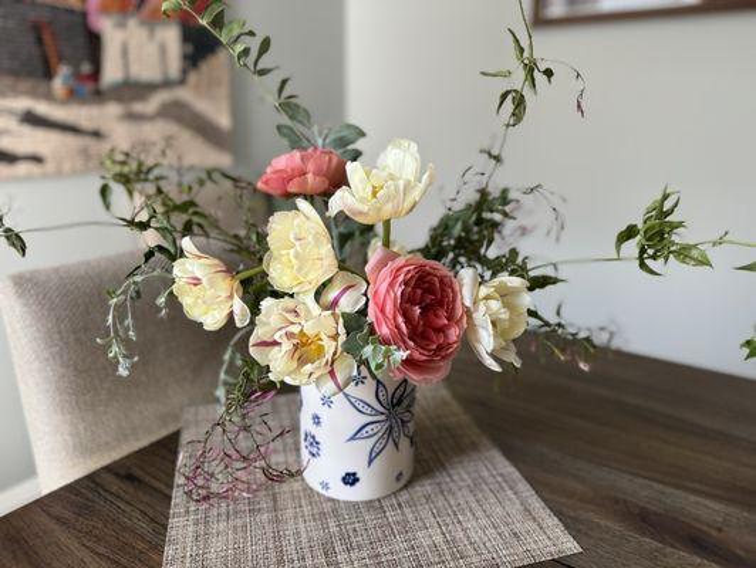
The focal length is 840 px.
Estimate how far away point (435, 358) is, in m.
0.74
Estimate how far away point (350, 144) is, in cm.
87.7
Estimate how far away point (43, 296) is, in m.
0.94
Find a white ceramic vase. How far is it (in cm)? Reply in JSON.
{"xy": [358, 438], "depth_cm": 84.4}
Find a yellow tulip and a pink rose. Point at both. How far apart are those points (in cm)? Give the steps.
Yellow tulip: at (384, 186), depth ≈ 73.7 cm
Pink rose: at (417, 313), depth ≈ 72.2 cm
Offset across the image ≈ 11.4 cm
Depth offset = 73.7 - 72.2 = 1.5 cm
Total distance = √(offset across the image² + depth offset²) = √(11.4² + 1.5²) = 11.5 cm
